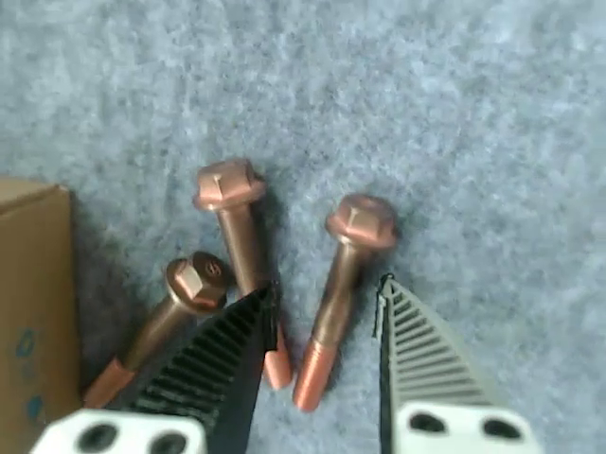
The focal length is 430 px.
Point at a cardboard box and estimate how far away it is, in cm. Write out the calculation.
Position in the image: (33, 302)
Edge pixels: (40, 183), (40, 432)
Apparent size = 432 - 183 = 249 px
True size ≈ 7.6 cm
Depth = focal length × true size / apparent size = 430 × 7.6 / 249 = 13.1 cm
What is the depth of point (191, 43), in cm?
11.4
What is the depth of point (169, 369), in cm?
9.2
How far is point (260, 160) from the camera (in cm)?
12.2
